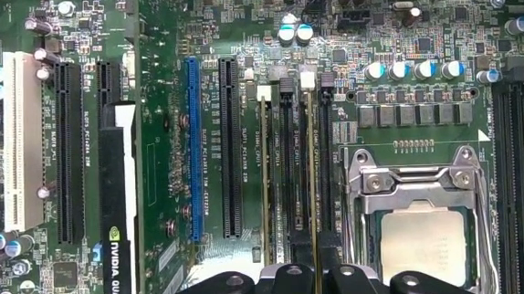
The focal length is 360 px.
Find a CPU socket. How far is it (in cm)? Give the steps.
Position in the image: (424, 244)
Edges: (343, 224), (489, 222)
Size in the image = √((489 − 343)² + (224 − 222)²) = 146 px
True size ≈ 7.6 cm
Distance = focal length × true size ÷ size in the image = 360 × 7.6 ÷ 146 = 18.7 cm
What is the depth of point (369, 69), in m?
0.183
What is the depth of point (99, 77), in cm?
17.9
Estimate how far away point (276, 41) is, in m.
0.190
